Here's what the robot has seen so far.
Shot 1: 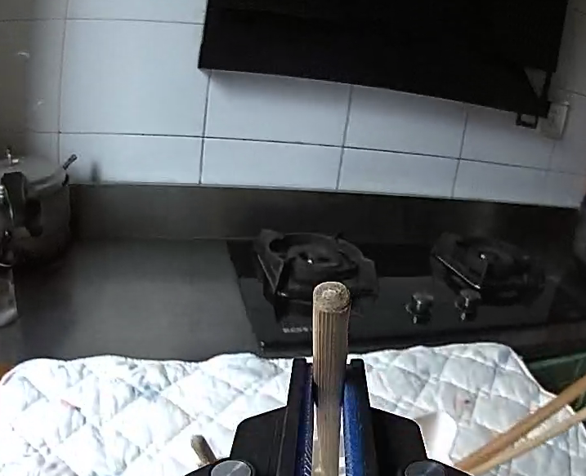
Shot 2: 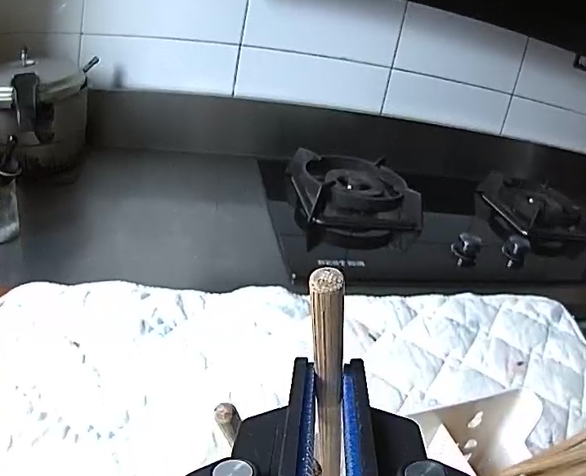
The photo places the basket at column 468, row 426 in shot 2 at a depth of 30.1 centimetres.
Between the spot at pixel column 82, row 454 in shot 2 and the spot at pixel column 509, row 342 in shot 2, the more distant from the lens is the spot at pixel column 509, row 342 in shot 2.
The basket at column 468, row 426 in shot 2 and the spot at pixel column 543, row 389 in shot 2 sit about 26.9 centimetres from each other.
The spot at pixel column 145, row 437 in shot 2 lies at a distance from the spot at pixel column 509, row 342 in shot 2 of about 43.6 centimetres.
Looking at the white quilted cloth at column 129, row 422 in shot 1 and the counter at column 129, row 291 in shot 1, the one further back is the counter.
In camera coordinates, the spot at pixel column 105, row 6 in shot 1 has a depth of 93.3 centimetres.
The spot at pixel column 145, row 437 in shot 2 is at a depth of 38.5 centimetres.
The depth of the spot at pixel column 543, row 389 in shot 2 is 50.5 centimetres.
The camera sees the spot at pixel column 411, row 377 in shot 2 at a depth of 50.0 centimetres.
